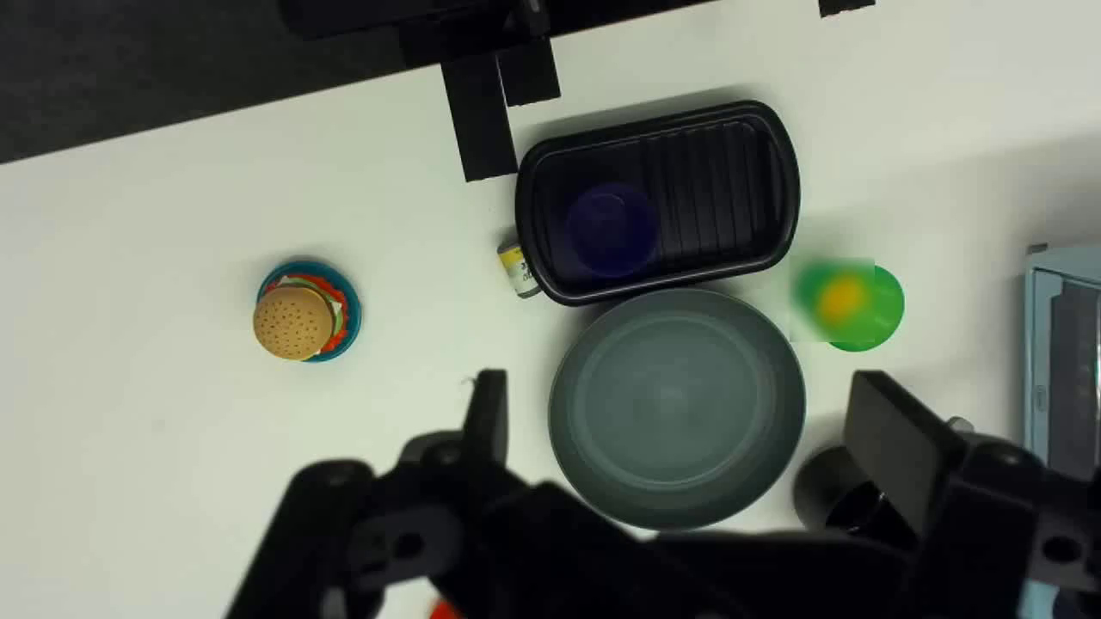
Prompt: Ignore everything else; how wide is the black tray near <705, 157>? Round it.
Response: Approximately 6 in

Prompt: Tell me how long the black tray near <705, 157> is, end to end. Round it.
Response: Approximately 10 in

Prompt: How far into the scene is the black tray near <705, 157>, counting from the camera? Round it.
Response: Approximately 23 in

